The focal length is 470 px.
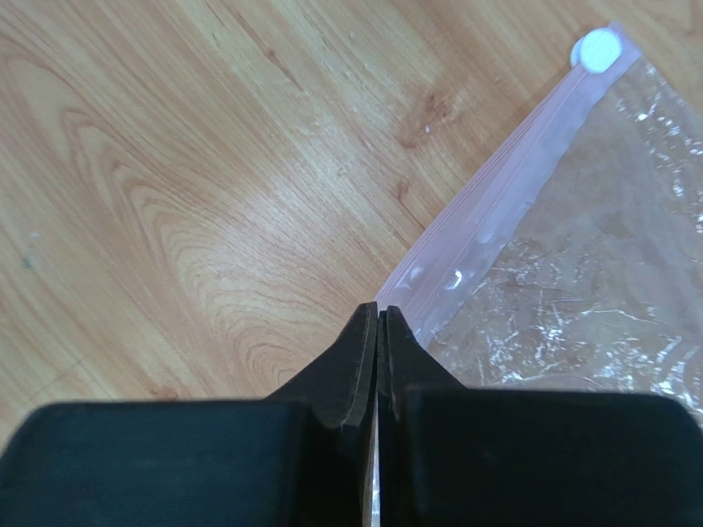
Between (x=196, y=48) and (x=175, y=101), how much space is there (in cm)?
2.3

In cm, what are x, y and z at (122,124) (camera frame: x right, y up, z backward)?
(-9.6, 5.9, -20.3)

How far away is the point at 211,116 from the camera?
199 millimetres

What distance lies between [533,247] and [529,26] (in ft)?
0.284

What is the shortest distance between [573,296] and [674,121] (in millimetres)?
79

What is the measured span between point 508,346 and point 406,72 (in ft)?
0.395

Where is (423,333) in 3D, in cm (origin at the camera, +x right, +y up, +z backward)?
(3.1, -2.9, -19.8)

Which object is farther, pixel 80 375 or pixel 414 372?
pixel 80 375

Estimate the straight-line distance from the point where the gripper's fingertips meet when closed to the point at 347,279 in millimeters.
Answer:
54

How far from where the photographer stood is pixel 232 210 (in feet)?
0.667

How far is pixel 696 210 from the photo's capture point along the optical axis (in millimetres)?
181

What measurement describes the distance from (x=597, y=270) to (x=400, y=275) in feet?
0.267

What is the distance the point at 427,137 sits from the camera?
19.0 centimetres

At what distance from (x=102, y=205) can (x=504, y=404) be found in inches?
8.47

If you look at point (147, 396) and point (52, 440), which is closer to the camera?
point (52, 440)

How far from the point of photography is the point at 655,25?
17.4 centimetres

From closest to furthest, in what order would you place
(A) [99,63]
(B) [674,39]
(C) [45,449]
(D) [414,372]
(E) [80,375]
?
(C) [45,449] < (D) [414,372] < (B) [674,39] < (A) [99,63] < (E) [80,375]

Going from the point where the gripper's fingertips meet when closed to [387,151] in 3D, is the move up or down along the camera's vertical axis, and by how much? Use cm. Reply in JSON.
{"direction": "up", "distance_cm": 6.3}

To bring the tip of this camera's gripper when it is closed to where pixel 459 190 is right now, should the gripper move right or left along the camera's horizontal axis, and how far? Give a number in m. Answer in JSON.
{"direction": "right", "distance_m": 0.037}

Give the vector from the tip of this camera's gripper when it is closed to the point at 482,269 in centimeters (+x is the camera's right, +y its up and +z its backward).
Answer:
(4.7, 1.4, -4.3)

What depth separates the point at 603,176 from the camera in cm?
18.4

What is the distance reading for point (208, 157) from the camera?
0.201 metres

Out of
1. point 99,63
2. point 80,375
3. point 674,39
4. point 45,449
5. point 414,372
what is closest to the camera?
point 45,449

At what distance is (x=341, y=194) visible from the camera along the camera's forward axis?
19.7 cm

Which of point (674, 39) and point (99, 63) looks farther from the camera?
point (99, 63)

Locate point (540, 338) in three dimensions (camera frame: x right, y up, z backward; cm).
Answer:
(8.0, -3.2, -19.4)

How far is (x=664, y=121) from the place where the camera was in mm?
178
